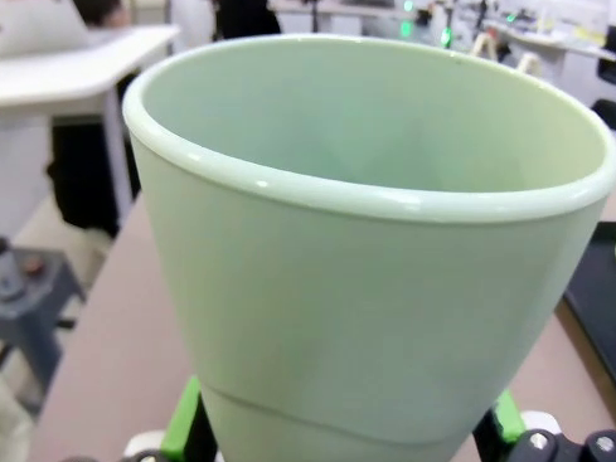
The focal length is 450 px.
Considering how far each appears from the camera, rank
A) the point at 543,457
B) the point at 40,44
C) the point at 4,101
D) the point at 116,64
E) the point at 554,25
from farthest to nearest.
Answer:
the point at 554,25 → the point at 40,44 → the point at 116,64 → the point at 4,101 → the point at 543,457

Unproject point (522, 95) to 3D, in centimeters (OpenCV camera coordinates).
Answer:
(4.6, -3.0, 8.8)

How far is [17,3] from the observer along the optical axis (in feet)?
2.492

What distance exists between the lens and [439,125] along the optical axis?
10.9cm

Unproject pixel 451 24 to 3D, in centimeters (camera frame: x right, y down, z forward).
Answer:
(64.4, -93.3, 184.4)

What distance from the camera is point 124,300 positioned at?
0.253 metres

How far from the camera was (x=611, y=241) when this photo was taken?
322mm

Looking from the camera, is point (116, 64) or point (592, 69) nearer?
point (116, 64)

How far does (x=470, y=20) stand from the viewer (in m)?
2.319

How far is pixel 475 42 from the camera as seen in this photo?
1.798 m

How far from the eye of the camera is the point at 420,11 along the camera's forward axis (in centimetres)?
224.2

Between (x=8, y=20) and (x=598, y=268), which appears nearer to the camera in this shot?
(x=598, y=268)

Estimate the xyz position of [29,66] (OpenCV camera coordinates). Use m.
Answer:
(-0.608, -0.364, 0.825)

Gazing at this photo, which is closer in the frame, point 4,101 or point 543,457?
point 543,457

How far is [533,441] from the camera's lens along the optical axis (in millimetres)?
89

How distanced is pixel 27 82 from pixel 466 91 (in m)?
0.867

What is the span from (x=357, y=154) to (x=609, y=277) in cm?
27.3

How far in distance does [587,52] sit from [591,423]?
217.5cm

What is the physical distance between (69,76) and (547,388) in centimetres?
85.9

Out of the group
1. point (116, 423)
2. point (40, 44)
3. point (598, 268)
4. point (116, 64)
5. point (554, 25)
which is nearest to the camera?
point (116, 423)

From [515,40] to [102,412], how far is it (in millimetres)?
2358

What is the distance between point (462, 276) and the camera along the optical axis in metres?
0.053

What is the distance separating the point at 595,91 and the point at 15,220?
129.73 inches
